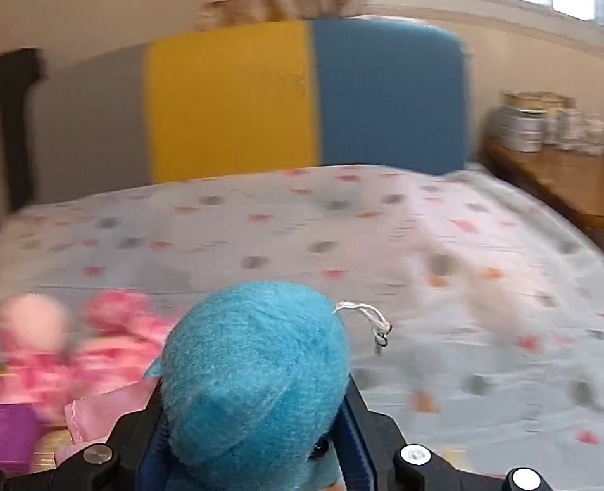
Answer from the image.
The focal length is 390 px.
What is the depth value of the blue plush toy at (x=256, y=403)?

approx. 75 mm

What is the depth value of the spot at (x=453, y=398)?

approx. 361 mm

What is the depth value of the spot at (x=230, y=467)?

approx. 75 mm

